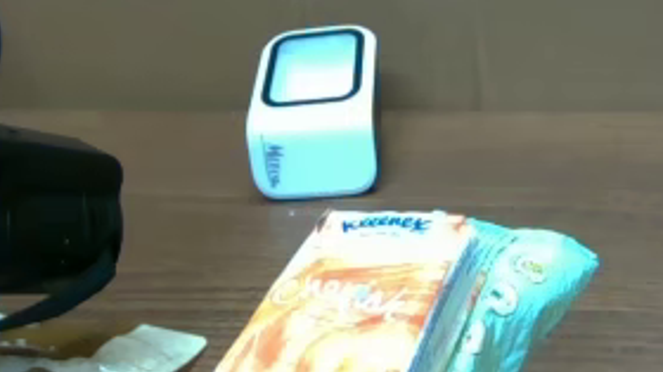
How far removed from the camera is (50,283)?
329 mm

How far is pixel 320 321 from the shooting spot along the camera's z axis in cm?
21.4

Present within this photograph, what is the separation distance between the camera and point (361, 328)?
0.21 m

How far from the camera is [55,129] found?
0.77 metres

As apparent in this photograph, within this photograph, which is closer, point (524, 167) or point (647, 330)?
point (647, 330)

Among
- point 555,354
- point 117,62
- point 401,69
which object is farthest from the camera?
point 117,62

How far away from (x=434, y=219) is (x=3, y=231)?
17.7cm

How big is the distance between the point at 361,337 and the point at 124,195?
17.23 inches

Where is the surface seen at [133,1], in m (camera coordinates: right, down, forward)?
(-0.189, -0.177, 0.730)

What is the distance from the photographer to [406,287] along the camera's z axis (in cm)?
21.7

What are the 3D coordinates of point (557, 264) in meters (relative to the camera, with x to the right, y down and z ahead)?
(0.075, 0.026, 0.254)

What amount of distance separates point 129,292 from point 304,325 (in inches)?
11.41

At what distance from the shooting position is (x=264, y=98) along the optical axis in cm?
55.1

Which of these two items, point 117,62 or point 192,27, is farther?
point 117,62

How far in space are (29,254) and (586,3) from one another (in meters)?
0.44

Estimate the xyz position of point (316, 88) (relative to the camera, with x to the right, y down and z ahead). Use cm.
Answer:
(-1.1, -7.0, 54.7)

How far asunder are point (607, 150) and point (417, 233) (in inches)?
14.02

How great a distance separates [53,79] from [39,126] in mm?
63

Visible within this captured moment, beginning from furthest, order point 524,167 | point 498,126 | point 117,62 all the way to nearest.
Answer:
point 117,62
point 498,126
point 524,167

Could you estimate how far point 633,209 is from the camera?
473 mm

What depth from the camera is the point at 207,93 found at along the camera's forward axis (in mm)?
751

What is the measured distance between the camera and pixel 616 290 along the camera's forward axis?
40.5 cm
